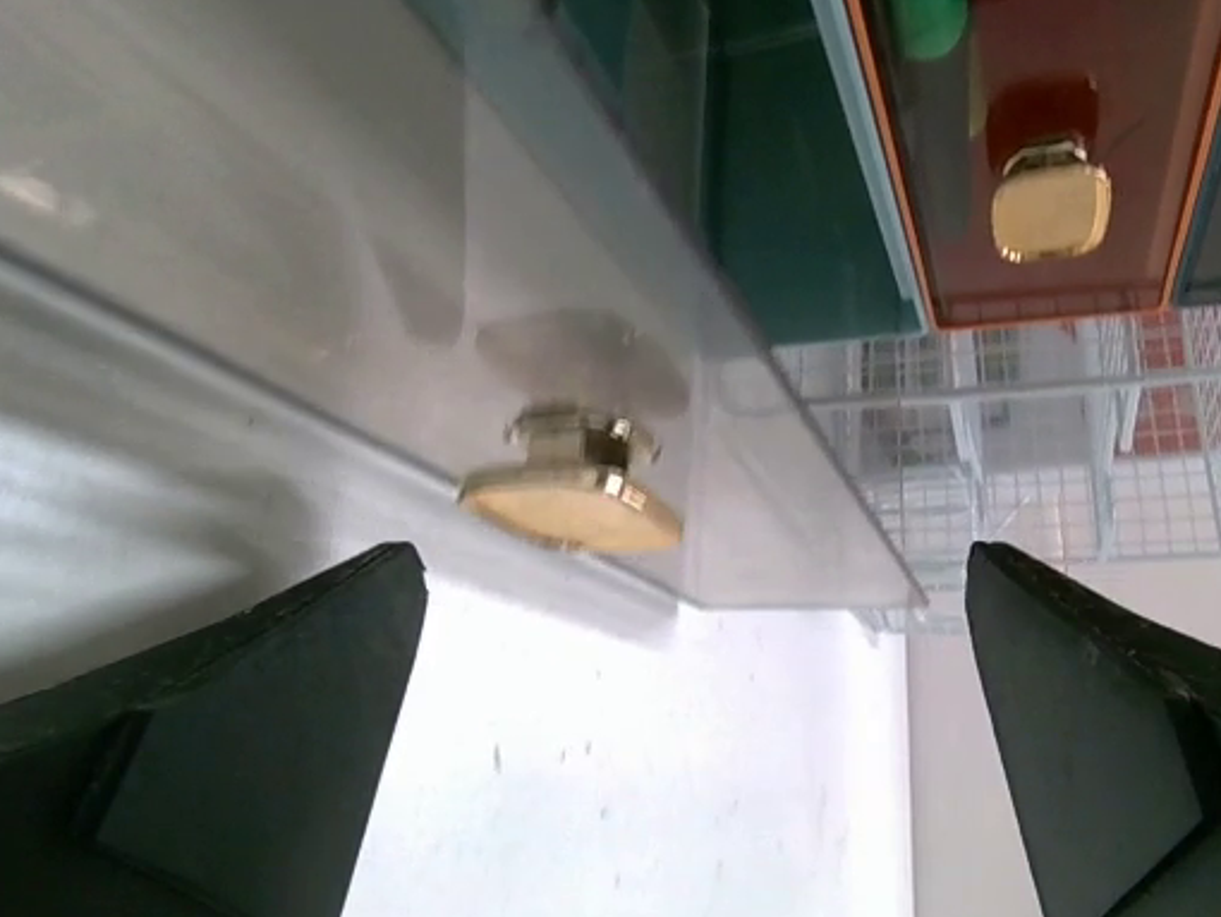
Is the gold knob @ (1052, 207)'s center x pixel coordinate less than the brass knob @ (573, 499)'s? no
Mirror the photo across its vertical centre line. From the gold knob @ (1052, 207), which way is the brass knob @ (573, 499) now, left or right? right
Poking the drawer box @ (1045, 44) so it moves toward the image's vertical centre line: right or left side? right
Using screen coordinates where y increases downward, is the dy needed to move a cursor from the gold knob @ (1052, 207) to the brass knob @ (573, 499) positive or negative? positive
Which statement about distance from the camera is false: the brass knob @ (573, 499) is nearer or the gold knob @ (1052, 207) is nearer? the gold knob is nearer
Viewed upside down, would the gold knob @ (1052, 207) look lower in the photo than the brass knob @ (573, 499)? yes
